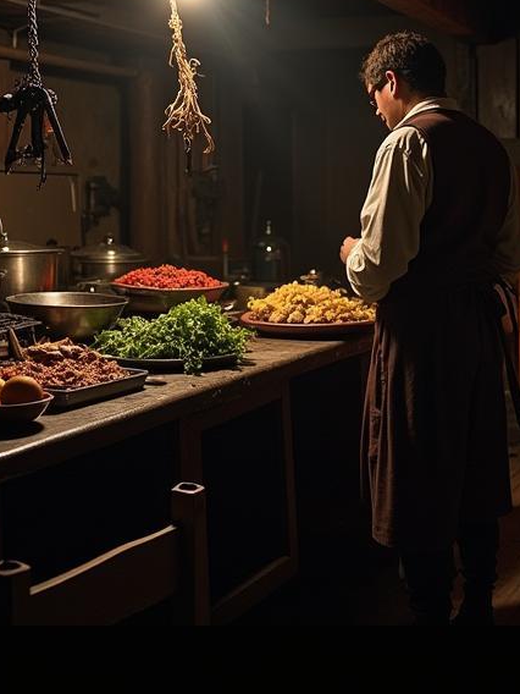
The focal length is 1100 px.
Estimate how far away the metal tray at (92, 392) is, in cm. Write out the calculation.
Endpoints: (51, 404), (148, 374)
Physical size ≈ 34.0 cm
Size in the image = √((148 - 51)² + (404 - 374)²) = 102 px
Depth = focal length · physical size / size in the image = 1100 · 34.0 / 102 = 366.7 cm
